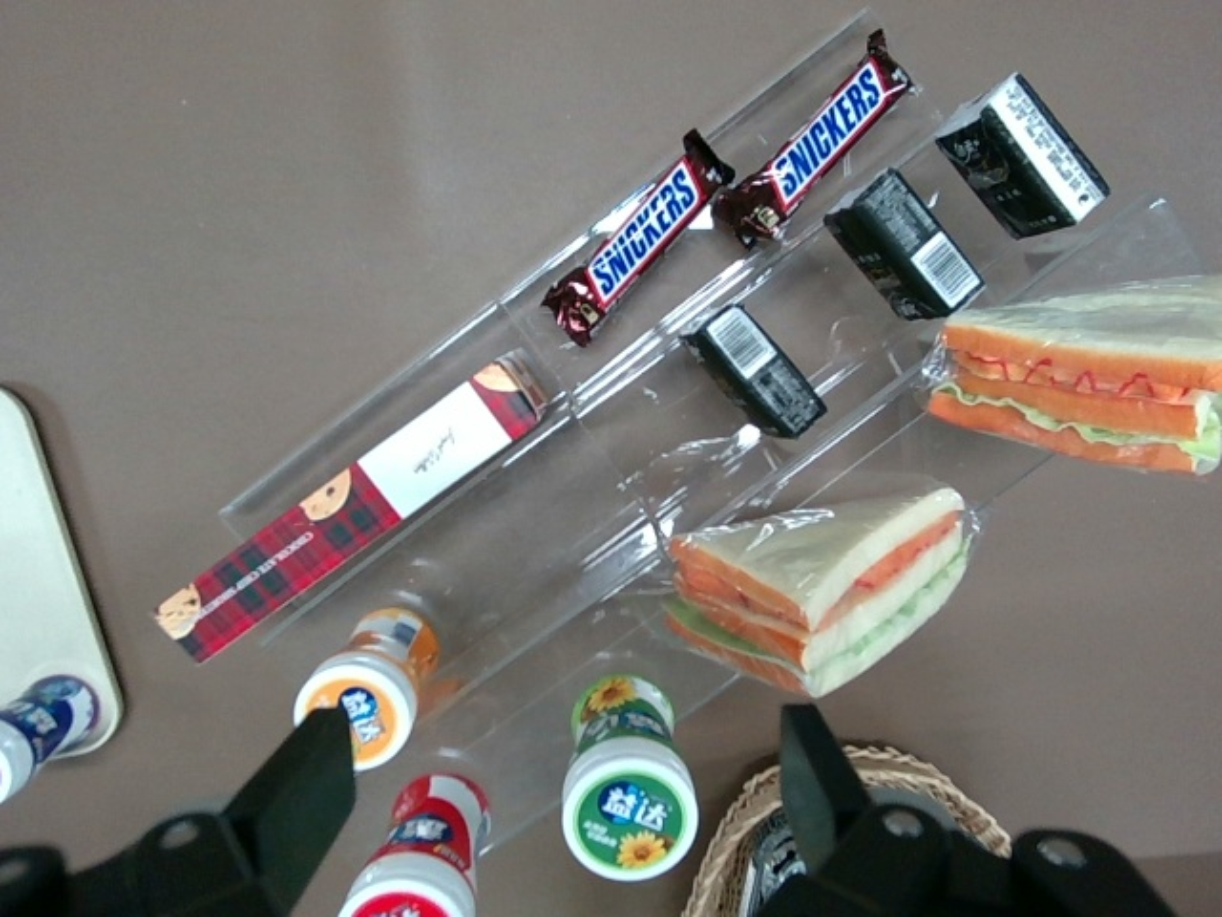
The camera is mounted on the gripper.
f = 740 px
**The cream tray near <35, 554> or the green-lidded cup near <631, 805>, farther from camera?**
cream tray

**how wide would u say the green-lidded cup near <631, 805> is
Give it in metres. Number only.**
0.052

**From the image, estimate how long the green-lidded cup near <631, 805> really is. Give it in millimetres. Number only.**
93

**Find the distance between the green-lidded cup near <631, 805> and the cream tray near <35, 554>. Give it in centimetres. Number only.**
46.3

